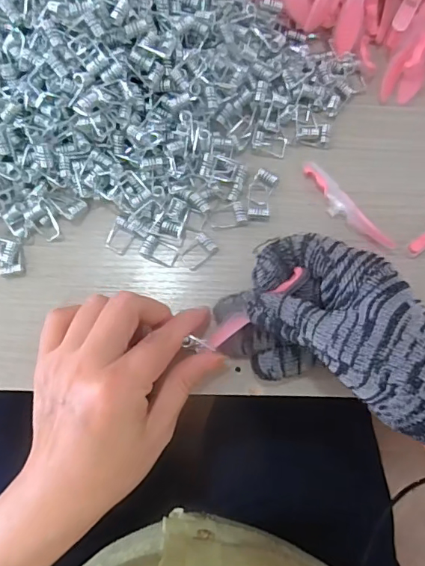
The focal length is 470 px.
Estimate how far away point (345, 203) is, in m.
0.302
